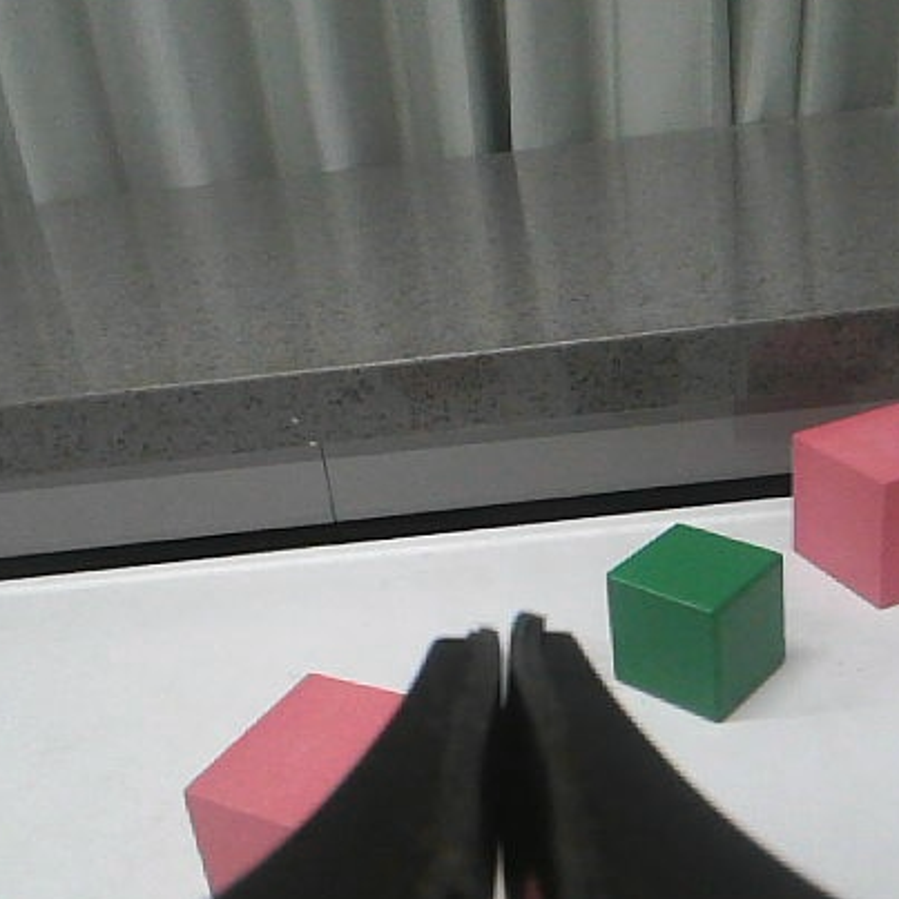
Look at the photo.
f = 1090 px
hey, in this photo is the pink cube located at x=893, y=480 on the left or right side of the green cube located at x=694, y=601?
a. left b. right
b
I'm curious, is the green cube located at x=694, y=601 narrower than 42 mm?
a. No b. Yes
a
